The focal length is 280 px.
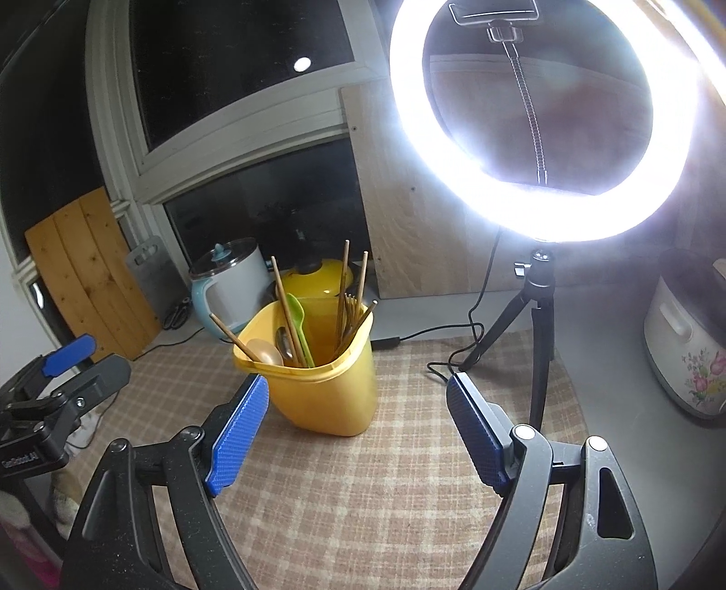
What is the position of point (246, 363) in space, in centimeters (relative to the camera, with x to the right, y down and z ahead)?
(-11.2, 6.2, 26.1)

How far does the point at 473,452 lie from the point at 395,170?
0.45 metres

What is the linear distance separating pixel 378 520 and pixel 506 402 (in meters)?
0.21

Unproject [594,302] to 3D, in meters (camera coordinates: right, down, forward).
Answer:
(0.451, 0.002, 0.393)

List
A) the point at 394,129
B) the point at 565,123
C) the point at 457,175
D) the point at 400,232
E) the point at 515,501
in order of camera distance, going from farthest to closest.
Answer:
the point at 400,232 → the point at 394,129 → the point at 457,175 → the point at 565,123 → the point at 515,501

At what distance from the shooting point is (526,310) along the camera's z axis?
16.98 inches

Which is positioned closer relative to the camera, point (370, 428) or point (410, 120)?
point (410, 120)

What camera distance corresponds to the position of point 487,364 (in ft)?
1.19

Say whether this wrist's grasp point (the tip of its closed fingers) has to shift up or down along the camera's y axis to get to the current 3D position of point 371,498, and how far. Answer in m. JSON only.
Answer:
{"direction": "down", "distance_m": 0.174}

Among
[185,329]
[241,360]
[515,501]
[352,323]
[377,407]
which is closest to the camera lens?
[515,501]

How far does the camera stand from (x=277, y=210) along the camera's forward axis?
621mm

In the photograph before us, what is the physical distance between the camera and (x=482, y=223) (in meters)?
0.44

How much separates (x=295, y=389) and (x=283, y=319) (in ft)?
0.37

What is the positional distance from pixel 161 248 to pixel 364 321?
72.1 centimetres

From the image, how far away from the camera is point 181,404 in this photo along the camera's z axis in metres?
0.41

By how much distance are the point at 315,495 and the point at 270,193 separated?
60.2 cm

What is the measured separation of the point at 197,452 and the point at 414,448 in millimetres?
281

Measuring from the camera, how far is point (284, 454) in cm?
31.1

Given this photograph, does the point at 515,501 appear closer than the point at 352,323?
Yes

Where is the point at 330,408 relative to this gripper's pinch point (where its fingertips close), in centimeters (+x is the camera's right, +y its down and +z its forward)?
(-3.0, 7.4, 14.6)

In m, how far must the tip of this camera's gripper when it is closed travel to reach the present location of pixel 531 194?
0.19

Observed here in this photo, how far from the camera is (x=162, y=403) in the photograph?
1.360 ft

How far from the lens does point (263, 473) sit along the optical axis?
0.29 m

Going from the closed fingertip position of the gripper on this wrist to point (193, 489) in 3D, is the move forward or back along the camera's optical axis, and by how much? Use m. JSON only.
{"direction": "back", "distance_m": 0.081}

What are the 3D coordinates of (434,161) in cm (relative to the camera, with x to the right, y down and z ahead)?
(7.1, -13.0, 22.9)

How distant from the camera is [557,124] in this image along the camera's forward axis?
13.5cm

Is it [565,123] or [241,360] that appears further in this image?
[241,360]
